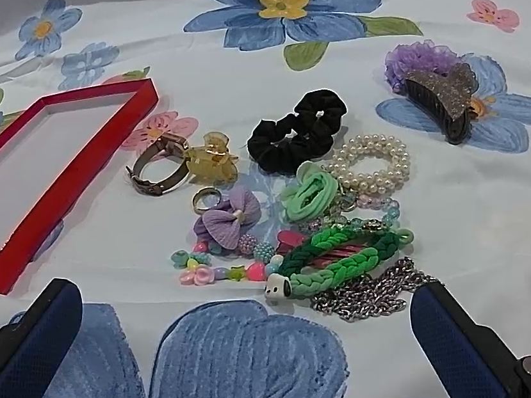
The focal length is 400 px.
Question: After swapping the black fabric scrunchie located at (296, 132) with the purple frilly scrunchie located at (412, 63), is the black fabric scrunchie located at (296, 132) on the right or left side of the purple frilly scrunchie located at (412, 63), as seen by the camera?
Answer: Right.

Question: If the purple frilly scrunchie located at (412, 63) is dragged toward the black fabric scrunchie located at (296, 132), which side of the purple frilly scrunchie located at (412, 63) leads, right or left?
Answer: Left.

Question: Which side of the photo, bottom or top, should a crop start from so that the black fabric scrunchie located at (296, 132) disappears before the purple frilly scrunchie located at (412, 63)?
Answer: Bottom.

